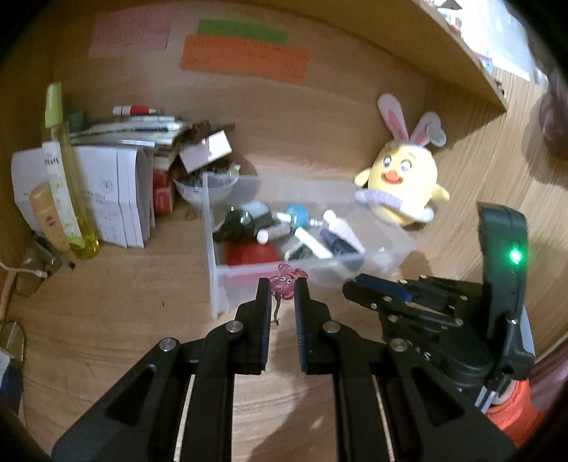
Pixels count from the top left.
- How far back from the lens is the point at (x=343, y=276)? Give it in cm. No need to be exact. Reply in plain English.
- From the lens, the point at (x=343, y=276) is about 24 centimeters away.
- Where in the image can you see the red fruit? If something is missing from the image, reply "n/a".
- n/a
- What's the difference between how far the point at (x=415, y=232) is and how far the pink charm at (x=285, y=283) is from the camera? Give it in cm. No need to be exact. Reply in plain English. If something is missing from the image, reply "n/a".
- With the pink charm at (x=285, y=283) set to zero depth, the point at (x=415, y=232) sits at 31 centimeters.
